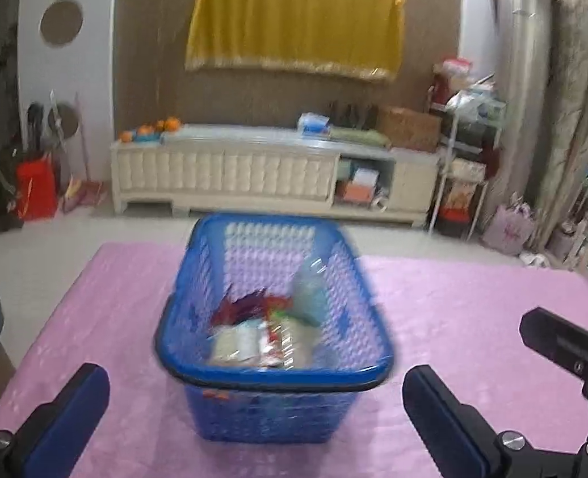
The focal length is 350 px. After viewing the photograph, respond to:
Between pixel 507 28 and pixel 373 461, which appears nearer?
pixel 373 461

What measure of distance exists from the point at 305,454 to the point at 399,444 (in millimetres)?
95

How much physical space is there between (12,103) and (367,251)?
9.908 feet

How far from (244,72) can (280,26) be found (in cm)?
32.1

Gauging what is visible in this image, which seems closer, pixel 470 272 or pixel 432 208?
pixel 470 272

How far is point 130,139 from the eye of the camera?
1.497m

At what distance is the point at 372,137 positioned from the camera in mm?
1667

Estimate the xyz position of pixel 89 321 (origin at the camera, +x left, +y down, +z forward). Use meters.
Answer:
(0.255, 0.101, 0.375)

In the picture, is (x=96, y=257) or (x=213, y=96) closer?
(x=96, y=257)

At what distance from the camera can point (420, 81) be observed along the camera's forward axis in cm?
182.2

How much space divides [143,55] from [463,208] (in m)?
1.949

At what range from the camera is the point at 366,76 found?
1718mm

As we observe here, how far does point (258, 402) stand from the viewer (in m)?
0.228

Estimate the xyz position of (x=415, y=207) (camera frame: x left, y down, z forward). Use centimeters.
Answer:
(-66.8, -17.8, 183.3)

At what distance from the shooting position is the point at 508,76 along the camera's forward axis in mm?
1549

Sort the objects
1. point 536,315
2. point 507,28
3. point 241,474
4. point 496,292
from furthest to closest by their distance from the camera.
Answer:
point 507,28 > point 496,292 > point 241,474 > point 536,315

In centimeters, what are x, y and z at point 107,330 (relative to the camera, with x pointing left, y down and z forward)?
(22.4, 11.0, 36.8)

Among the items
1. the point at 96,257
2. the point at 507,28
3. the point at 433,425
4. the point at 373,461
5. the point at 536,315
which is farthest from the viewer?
the point at 507,28

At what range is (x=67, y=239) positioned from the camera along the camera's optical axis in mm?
1343

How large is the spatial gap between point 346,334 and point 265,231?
0.530ft

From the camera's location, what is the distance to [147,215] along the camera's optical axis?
1.633 meters

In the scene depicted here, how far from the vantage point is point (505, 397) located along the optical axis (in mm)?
344

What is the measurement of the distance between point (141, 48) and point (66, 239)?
1.100 metres
